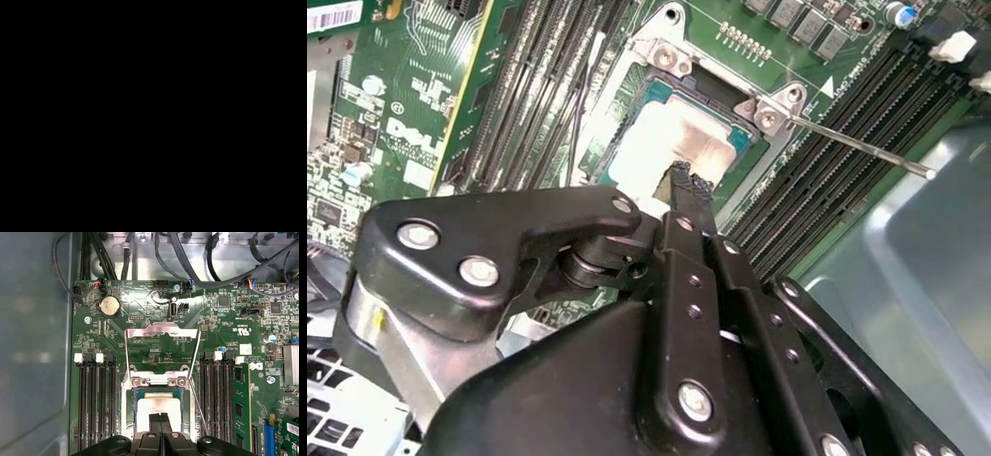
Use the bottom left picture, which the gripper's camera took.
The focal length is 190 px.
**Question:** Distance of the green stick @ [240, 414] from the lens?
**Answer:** Roughly 172 mm

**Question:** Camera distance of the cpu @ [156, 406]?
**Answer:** Roughly 182 mm

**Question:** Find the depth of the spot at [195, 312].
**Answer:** Roughly 199 mm

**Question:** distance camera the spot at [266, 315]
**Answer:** Roughly 201 mm

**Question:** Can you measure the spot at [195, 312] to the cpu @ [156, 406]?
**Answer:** Roughly 106 mm

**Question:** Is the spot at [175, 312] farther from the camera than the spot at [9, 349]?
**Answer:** Yep

